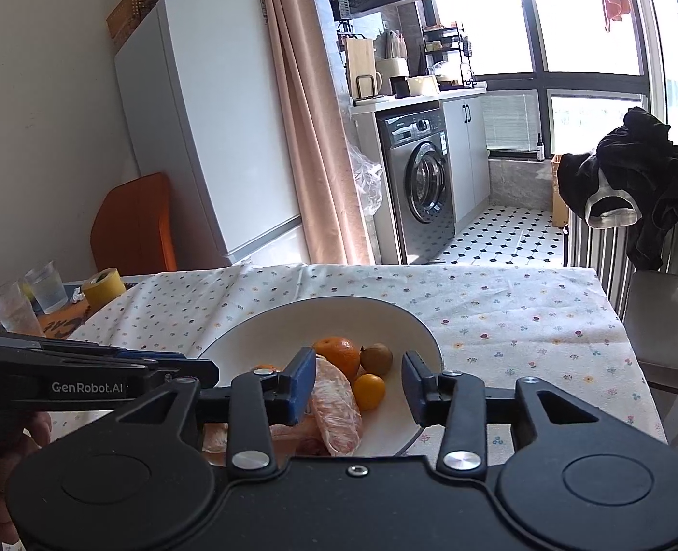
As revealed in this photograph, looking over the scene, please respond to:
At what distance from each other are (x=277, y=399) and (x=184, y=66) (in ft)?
3.529

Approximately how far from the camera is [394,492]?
0.049 meters

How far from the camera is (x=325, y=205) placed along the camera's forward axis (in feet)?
4.179

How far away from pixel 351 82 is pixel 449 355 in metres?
1.536

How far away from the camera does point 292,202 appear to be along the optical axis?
125.1 centimetres

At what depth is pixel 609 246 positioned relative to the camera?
876 millimetres

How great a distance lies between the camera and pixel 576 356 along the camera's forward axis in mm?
248

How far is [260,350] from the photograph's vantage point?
32.7cm

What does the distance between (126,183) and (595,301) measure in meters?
1.457

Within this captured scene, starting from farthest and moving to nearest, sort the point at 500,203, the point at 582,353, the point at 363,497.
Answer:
the point at 500,203, the point at 582,353, the point at 363,497

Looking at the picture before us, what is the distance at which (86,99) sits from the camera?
103.0 centimetres

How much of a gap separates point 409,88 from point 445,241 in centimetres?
91.4

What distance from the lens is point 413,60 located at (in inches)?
94.57

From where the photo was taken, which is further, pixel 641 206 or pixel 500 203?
pixel 500 203

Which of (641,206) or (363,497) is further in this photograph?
(641,206)

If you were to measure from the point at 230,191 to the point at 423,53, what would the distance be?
7.040ft

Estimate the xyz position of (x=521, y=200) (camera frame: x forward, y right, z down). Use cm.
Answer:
(246.8, 139.1, -57.3)

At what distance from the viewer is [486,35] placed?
2.091 m

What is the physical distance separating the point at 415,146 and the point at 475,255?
0.724 m

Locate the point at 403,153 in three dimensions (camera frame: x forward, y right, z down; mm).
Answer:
(1657, 308, -589)

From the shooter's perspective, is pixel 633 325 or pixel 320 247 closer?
pixel 633 325

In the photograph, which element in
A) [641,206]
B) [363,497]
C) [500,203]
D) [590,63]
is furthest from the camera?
[500,203]

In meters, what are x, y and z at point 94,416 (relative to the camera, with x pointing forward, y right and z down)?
(0.290, -0.256, 0.146)
